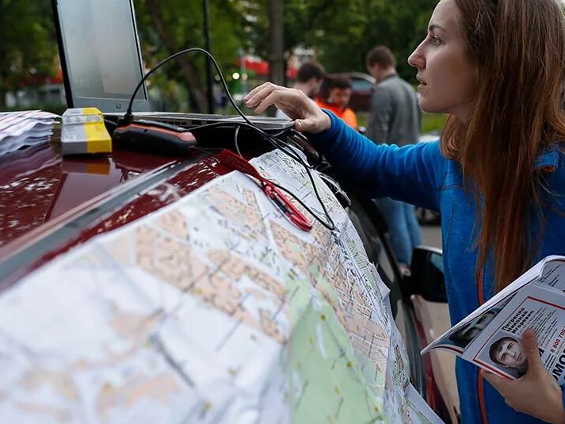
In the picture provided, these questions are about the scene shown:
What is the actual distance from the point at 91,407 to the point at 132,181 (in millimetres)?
551

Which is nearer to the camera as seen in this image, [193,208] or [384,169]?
[193,208]

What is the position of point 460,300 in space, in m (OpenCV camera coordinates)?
(0.39, 0.19, 1.57)

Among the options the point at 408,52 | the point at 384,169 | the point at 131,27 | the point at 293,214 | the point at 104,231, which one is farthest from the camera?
the point at 408,52

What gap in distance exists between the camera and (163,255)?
81cm

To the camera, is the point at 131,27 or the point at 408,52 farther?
the point at 408,52

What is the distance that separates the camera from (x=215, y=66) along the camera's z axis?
1.58m

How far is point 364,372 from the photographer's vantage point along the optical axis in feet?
3.52

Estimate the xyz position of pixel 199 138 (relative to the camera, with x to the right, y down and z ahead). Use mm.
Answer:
(-175, -155, 1508)

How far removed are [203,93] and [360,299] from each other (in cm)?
1129

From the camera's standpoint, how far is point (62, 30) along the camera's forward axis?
181 cm

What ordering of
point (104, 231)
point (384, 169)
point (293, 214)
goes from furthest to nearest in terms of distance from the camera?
1. point (384, 169)
2. point (293, 214)
3. point (104, 231)

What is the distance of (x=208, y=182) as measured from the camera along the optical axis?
109 centimetres

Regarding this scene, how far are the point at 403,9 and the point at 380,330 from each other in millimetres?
33951

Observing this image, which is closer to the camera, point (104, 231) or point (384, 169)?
point (104, 231)

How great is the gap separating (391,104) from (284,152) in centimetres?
498

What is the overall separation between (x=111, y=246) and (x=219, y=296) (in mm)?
139

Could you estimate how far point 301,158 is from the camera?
5.38 ft

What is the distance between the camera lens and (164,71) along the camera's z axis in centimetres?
1374

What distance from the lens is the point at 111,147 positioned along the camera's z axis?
4.49 feet

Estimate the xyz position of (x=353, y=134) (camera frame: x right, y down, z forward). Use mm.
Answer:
(202, -223, 2062)

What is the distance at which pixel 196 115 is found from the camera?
5.46 feet

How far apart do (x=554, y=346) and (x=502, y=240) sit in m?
0.22
